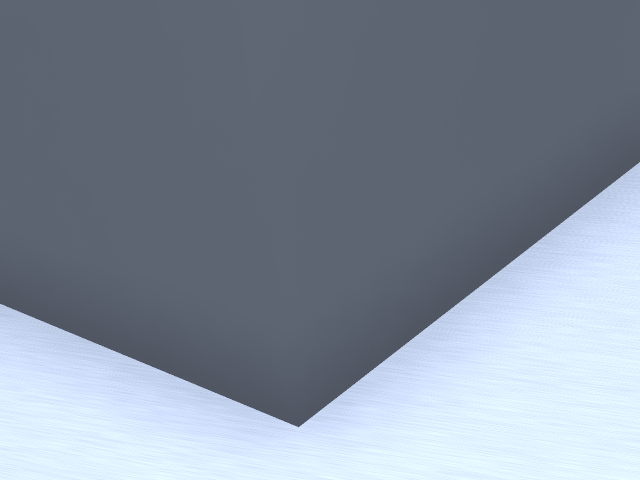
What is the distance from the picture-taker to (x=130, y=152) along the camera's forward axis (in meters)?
0.427

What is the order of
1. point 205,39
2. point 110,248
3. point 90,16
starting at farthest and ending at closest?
point 110,248, point 90,16, point 205,39

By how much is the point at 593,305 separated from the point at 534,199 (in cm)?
5.5

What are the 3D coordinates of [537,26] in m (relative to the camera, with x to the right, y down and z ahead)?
(0.078, -0.077, 0.486)

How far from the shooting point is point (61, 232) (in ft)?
1.555

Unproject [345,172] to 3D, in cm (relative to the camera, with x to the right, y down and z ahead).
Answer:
(0.8, -2.1, 42.0)

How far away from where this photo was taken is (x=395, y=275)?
1.487 ft

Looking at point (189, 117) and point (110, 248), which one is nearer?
point (189, 117)

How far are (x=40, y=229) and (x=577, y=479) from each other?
0.209m

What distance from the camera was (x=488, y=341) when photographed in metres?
0.463

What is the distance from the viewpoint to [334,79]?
0.405 m

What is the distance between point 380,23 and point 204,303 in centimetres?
10.5

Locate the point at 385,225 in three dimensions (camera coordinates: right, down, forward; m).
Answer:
(0.021, -0.005, 0.442)

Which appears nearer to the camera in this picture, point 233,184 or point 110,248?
point 233,184

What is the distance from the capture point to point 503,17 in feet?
1.535

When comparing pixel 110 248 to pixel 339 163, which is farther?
pixel 110 248

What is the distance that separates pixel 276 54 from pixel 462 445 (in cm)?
13.1

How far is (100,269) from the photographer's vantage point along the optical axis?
46.8 cm

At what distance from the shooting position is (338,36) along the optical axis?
402 mm

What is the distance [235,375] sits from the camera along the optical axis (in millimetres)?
442

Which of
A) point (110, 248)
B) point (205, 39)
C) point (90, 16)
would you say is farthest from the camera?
point (110, 248)

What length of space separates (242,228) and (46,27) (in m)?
0.092

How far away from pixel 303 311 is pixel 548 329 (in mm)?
96
